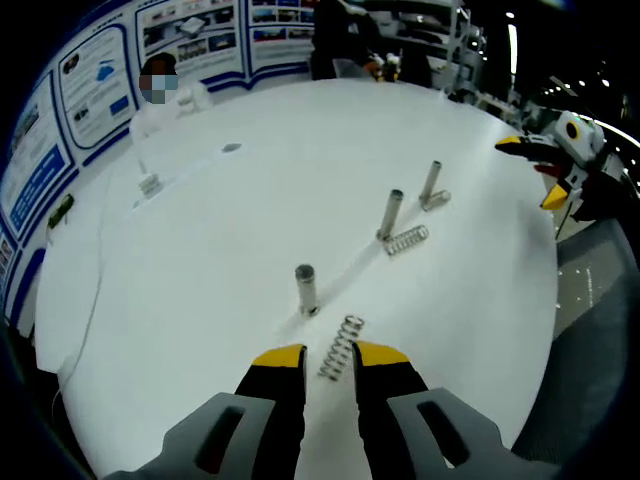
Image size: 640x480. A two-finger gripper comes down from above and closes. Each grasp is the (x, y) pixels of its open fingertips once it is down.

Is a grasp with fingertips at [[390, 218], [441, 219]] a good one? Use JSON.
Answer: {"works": false, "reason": "finger_hits_object"}

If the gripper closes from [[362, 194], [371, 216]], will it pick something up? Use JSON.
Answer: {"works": false, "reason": "finger_hits_object"}

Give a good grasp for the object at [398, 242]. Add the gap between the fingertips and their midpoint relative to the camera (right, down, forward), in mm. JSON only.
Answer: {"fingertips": [[384, 205], [404, 229]], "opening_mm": 35, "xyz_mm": [66, -27, 194]}

